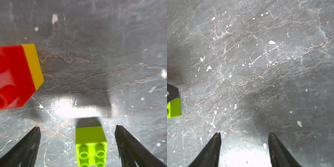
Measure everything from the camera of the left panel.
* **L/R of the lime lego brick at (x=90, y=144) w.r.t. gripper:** right
